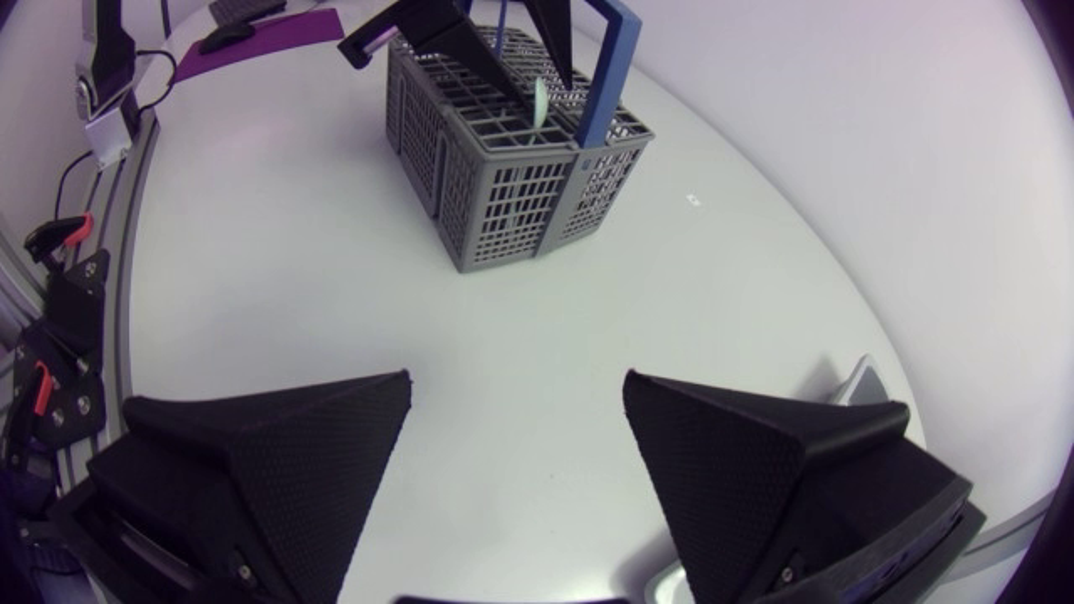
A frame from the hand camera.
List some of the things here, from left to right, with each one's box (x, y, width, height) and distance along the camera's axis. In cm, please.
1. purple mat: [175, 8, 169, 74], 54.5 cm
2. white gray plastic object: [534, 77, 15, 52], 21.0 cm
3. white gray plastic object: [644, 560, 51, 44], 16.2 cm

